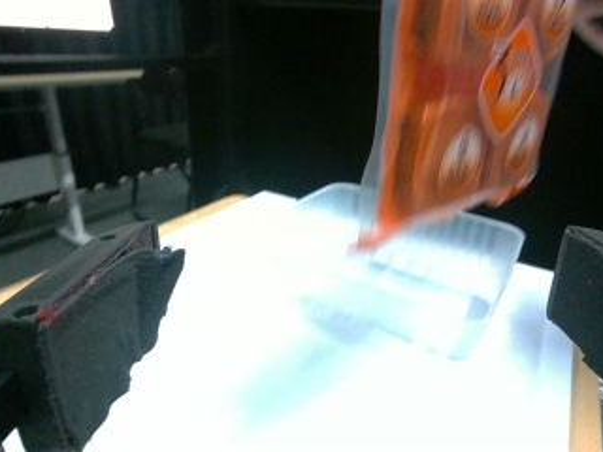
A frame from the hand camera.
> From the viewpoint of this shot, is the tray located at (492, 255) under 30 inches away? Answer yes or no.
yes
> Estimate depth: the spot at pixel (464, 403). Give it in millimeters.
329 millimeters
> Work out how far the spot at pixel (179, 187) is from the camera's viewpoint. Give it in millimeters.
2480 millimeters
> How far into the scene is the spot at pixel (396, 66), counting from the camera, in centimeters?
18.5 centimeters
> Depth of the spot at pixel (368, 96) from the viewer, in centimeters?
131.0 centimeters
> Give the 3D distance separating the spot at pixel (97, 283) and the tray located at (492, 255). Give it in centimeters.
44.7 centimeters
